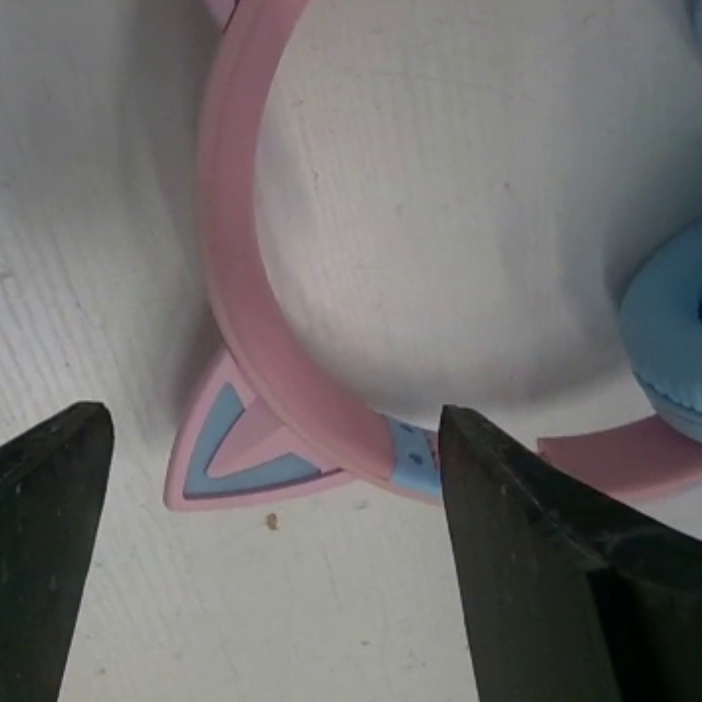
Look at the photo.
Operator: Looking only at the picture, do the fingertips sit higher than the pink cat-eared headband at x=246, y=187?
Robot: no
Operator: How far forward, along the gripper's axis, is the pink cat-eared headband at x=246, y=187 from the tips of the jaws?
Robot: 57 millimetres
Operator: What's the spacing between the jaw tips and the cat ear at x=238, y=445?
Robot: 58 millimetres
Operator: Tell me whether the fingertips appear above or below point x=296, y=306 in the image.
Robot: below
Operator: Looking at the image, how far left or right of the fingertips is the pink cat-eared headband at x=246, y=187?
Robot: left 7 millimetres
